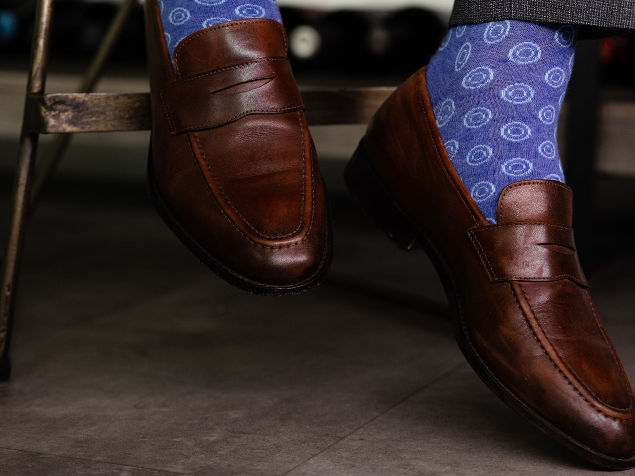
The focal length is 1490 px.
- Could you tell me the width of the blue patterned sock at 502,103? No need to be exact. Tell me briefly.
- 8 cm wide.
- What width must the gripper clear to close on the penny loafer strap at 231,95? No need to be exact. Tell me briefly.
- 3 cm or so.
- How far back from the lens is the shoe sole at 412,240? No need to be exact. Tell me briefly.
- Depth: 98 cm.
- How far do you reckon the shoe sole at 412,240 is from the blue patterned sock at 502,103? No need to be exact. Tell me briefly.
- Best guess: 12 cm.
